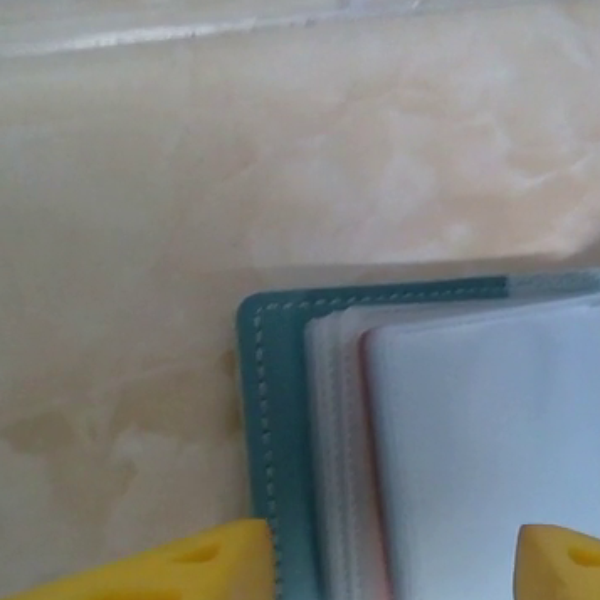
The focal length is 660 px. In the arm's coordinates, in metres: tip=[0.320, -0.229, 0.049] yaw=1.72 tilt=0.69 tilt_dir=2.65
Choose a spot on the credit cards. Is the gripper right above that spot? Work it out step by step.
Credit cards: at (484, 478)
Going straight down, the gripper lands at: (330, 519)
Offset right in the picture ≈ 0.028 m
Offset up in the picture ≈ 0.006 m
Picture right, in the arm's axes = (cos(yaw), sin(yaw)) = (cos(1.72), sin(1.72)) = (-0.149, 0.989)
Picture up, in the arm's axes = (-sin(yaw), cos(yaw)) = (-0.989, -0.149)
Move = offset right × picture right + offset up × picture up = 0.028 × (-0.149, 0.989) + 0.006 × (-0.989, -0.149) = (-0.010, 0.027) m
New position = tip + move = (0.320, -0.229) + (-0.010, 0.027) = (0.310, -0.202) m
Distance to move = √((-0.010)² + 0.027²) = 0.029 m
Lined up (within 0.02 m)? 0.029 ≥ 0.02, so no
